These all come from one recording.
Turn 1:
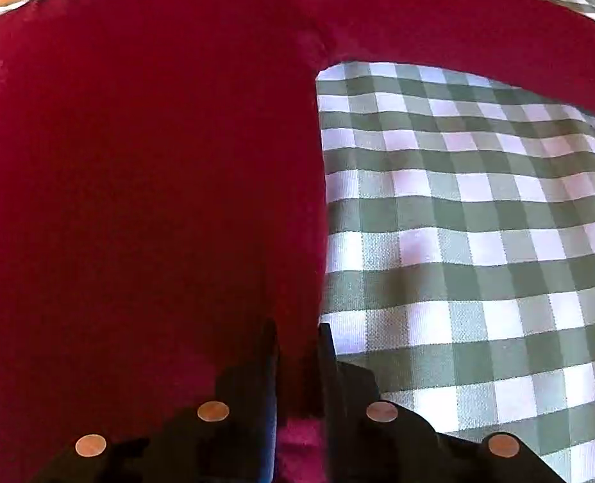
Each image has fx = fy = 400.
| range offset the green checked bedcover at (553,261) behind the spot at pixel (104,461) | 7.5 centimetres |
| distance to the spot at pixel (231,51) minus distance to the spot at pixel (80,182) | 3.3 centimetres |
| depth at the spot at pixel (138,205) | 14.4 centimetres |
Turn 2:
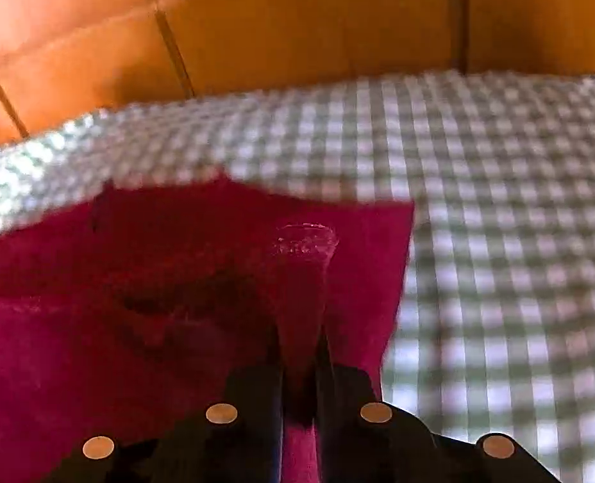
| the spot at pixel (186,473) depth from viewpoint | 5.9 centimetres |
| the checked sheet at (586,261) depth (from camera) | 24.3 centimetres |
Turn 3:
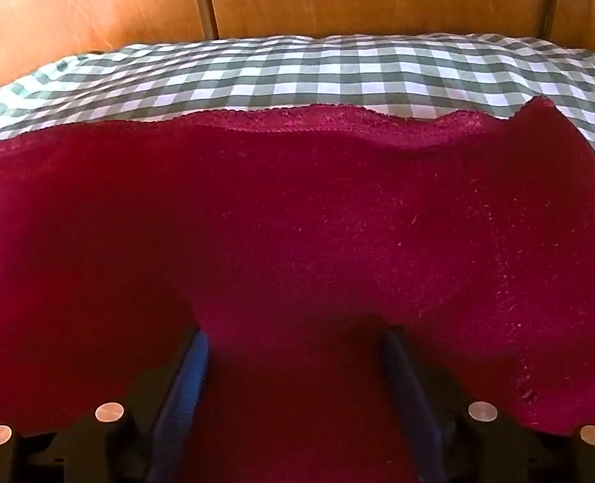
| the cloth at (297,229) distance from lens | 14.1 centimetres |
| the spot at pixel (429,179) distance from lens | 15.2 centimetres |
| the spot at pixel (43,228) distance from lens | 15.3 centimetres |
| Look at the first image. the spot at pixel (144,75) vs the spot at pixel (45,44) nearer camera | the spot at pixel (144,75) |
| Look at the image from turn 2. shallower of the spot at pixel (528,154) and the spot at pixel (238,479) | the spot at pixel (238,479) |
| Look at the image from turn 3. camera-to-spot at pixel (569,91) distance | 24.4 centimetres |
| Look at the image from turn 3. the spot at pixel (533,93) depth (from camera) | 24.1 centimetres |
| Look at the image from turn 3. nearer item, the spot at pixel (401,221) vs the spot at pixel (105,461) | the spot at pixel (105,461) |
